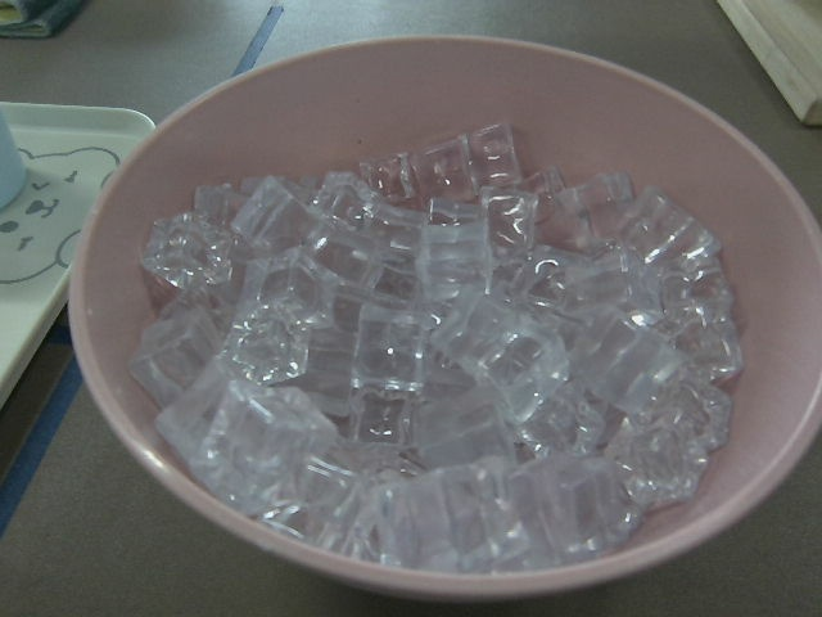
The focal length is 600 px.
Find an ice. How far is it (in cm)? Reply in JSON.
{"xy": [186, 251], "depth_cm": 18.8}
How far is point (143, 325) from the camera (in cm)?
16.8
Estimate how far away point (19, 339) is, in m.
0.255
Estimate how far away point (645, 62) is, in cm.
40.9
